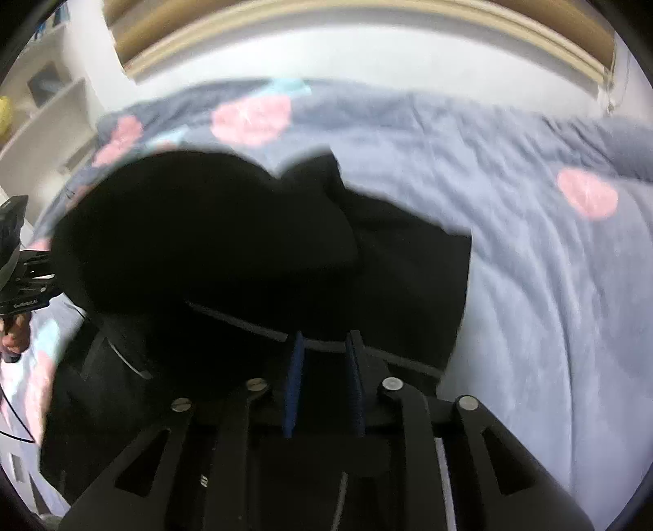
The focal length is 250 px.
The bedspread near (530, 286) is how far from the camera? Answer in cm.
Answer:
~22.2 centimetres
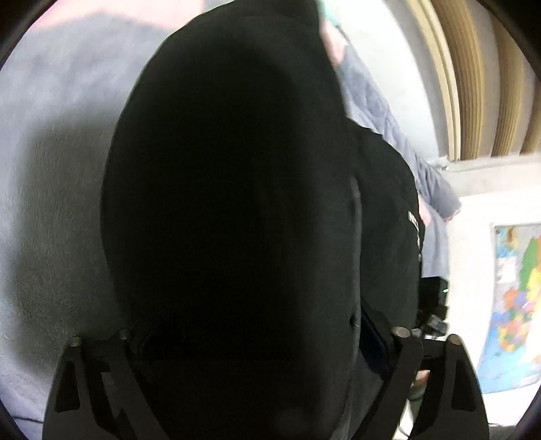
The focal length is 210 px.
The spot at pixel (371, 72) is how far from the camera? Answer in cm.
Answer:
~40.3 centimetres
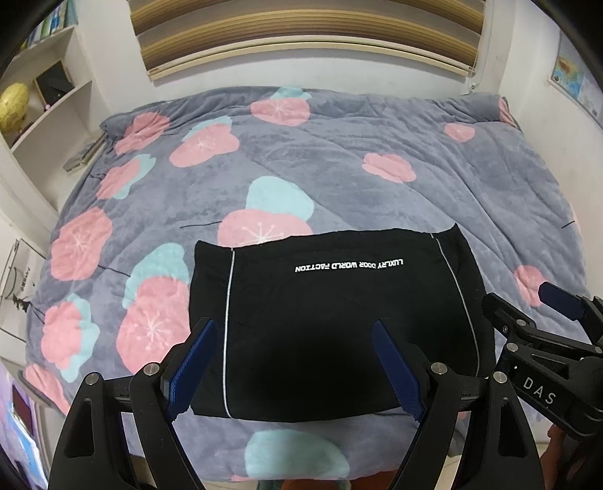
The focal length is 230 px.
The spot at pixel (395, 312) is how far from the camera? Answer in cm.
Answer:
~31.6 centimetres
